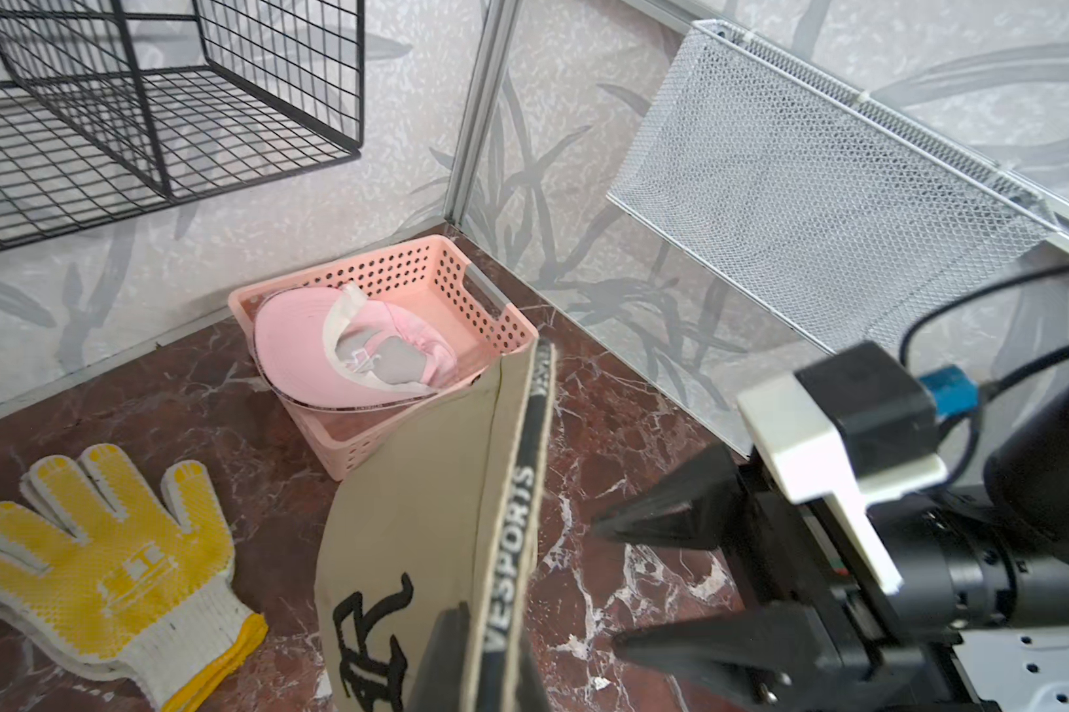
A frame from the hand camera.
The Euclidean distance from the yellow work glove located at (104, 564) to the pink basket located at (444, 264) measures 477 mm.
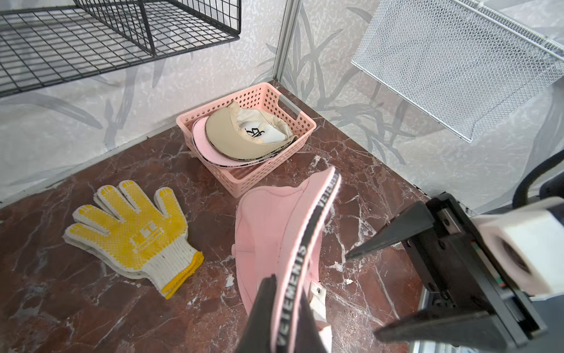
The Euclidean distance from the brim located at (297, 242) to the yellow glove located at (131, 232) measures 397 mm.
